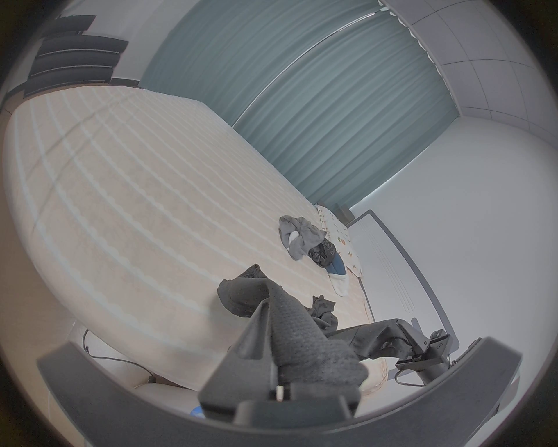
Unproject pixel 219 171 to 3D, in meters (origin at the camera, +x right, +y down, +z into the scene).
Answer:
(-0.244, -0.217, 0.589)

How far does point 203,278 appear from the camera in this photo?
11.38 inches

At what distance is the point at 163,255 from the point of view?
0.825 ft

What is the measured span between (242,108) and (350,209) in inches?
68.89

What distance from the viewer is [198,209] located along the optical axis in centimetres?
39.1

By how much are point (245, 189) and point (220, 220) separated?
0.881ft

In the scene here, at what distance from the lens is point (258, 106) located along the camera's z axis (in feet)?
4.329

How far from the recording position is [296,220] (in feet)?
2.452

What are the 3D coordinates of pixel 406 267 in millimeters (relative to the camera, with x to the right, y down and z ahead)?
(926, 315, 856)

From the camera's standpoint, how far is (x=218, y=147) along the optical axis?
0.716m

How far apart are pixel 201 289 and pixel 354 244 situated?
4.721ft

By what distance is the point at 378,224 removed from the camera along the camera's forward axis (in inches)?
51.60

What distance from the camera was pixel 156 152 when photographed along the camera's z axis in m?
0.369

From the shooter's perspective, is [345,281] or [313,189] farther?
[313,189]

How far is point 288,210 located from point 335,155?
109.8 centimetres

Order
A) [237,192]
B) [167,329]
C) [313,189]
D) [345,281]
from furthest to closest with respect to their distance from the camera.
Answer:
[313,189] > [345,281] > [237,192] > [167,329]

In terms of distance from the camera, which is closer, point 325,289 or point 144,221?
point 144,221

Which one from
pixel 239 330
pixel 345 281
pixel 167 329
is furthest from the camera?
pixel 345 281

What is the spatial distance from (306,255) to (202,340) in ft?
1.895

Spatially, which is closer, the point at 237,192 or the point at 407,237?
the point at 237,192

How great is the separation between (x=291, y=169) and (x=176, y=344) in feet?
5.673

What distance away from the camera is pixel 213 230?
38.9 cm

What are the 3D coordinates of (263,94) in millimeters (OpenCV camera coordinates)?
(-150, -1310, 1248)
